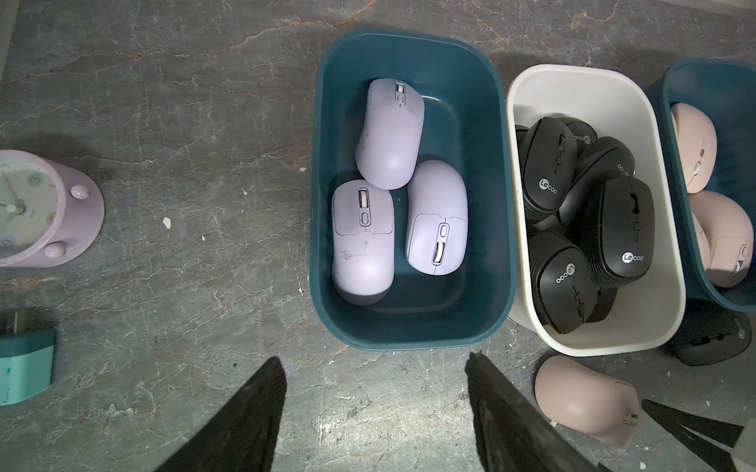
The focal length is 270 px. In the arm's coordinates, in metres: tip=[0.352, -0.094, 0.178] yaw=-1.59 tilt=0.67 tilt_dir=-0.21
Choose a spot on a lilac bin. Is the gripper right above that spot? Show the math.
Lilac bin: pixel (323, 164)
Going straight down, the gripper lands at: (352, 317)
Error right in the picture ≈ -0.028 m
Error up in the picture ≈ 0.117 m
Picture right, in the arm's axes = (cos(yaw), sin(yaw)) = (cos(-1.59), sin(-1.59)) = (-0.019, -1.000)
Picture up, in the arm's axes = (-sin(yaw), cos(yaw)) = (1.000, -0.019)
Move = error right * picture right + error up * picture up = -0.028 * (-0.019, -1.000) + 0.117 * (1.000, -0.019) = (0.118, 0.026) m
New position = tip + move = (0.352, -0.094) + (0.118, 0.026) = (0.470, -0.068) m
Length of the move = sqrt(0.118^2 + 0.026^2) = 0.121 m
Lined up (within 0.02 m)? 0.121 >= 0.02, so no
